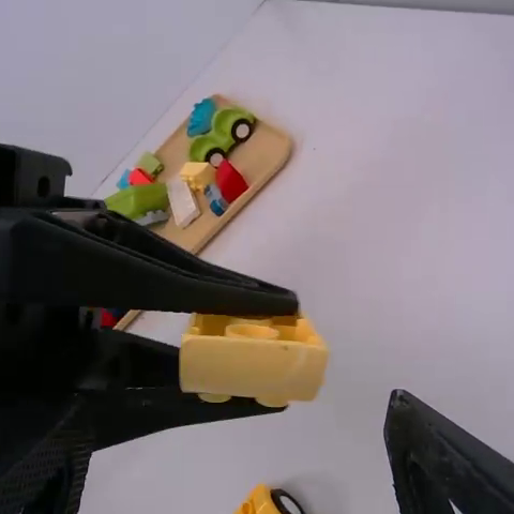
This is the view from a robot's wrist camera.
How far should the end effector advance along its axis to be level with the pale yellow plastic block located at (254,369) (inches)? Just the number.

0.3

